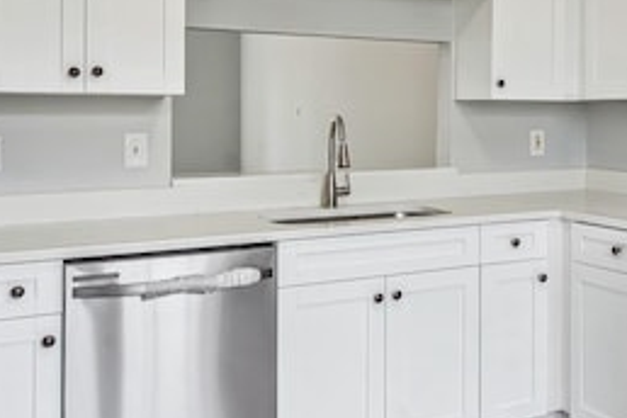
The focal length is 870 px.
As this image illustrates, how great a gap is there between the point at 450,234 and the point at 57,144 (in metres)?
1.36

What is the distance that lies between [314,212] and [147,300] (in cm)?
88

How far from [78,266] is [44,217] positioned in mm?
634

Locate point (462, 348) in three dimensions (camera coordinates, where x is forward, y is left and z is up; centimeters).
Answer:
(309, -53, -49)

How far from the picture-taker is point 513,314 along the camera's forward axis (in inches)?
124

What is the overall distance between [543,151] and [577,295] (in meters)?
1.02

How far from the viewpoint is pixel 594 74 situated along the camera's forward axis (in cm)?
343

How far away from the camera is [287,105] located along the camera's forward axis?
349 cm

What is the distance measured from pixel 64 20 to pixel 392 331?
143cm

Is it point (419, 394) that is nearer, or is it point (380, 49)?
point (419, 394)

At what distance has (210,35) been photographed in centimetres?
335

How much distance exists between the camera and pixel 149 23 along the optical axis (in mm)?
2909

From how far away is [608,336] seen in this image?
2969 mm

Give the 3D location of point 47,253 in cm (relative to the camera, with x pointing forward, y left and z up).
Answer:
(252, 68, -11)

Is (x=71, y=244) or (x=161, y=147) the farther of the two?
(x=161, y=147)

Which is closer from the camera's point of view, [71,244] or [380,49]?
[71,244]

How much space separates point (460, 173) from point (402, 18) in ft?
2.37

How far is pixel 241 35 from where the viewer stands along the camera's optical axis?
339 centimetres

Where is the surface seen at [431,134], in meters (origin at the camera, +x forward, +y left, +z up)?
(3.79, -0.52, 0.33)

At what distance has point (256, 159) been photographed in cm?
345

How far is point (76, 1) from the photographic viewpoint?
282 cm
